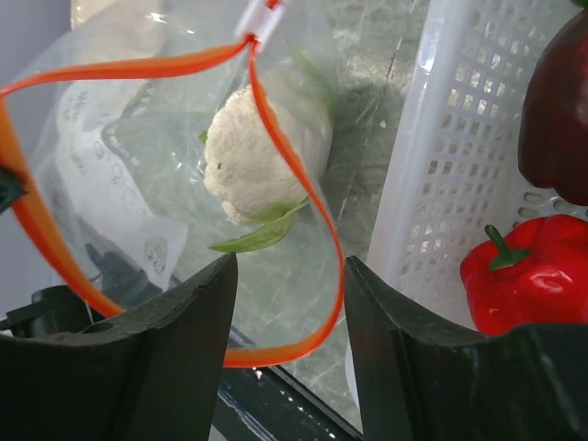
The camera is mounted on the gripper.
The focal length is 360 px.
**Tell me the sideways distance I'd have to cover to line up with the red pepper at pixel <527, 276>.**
0.111 m to the right

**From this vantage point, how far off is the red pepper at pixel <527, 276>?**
0.167 m

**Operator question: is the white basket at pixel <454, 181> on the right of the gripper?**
yep

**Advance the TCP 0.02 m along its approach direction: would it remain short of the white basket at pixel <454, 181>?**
yep

